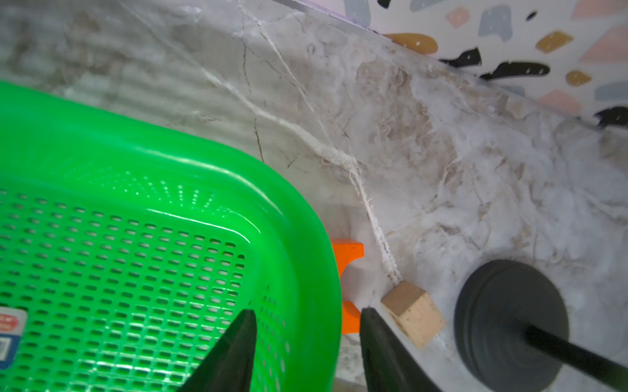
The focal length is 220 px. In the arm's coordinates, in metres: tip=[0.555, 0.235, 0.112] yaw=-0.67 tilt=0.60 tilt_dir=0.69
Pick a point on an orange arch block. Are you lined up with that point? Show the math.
Orange arch block: at (347, 249)
Going straight down, the gripper lands at: (311, 319)
Gap right in the image ≈ 0.036 m
Gap up in the image ≈ 0.021 m
Image right, in the arm's axes = (cos(yaw), sin(yaw)) = (cos(-0.67), sin(-0.67)) = (0.784, -0.621)
Image up, in the arm's axes = (-sin(yaw), cos(yaw)) = (0.621, 0.784)
Move = gap right × image right + gap up × image up = 0.036 × (0.784, -0.621) + 0.021 × (0.621, 0.784) = (0.041, -0.006) m
New position = tip + move = (0.555, 0.235) + (0.041, -0.006) = (0.596, 0.229) m
Distance to move = √(0.041² + (-0.006)²) = 0.041 m
Lined up (within 0.02 m)? 0.041 ≥ 0.02, so no
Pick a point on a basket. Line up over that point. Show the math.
Basket: at (155, 233)
Going straight down, the gripper lands at: (311, 319)
Gap right in the image ≈ -0.105 m
Gap up in the image ≈ 0.030 m
Image right, in the arm's axes = (cos(yaw), sin(yaw)) = (cos(-0.67), sin(-0.67)) = (0.784, -0.621)
Image up, in the arm's axes = (-sin(yaw), cos(yaw)) = (0.621, 0.784)
Move = gap right × image right + gap up × image up = -0.105 × (0.784, -0.621) + 0.030 × (0.621, 0.784) = (-0.064, 0.089) m
New position = tip + move = (0.555, 0.235) + (-0.064, 0.089) = (0.491, 0.324) m
Distance to move = √((-0.064)² + 0.089²) = 0.110 m
Already lined up (within 0.02 m)? 0.110 ≥ 0.02, so no
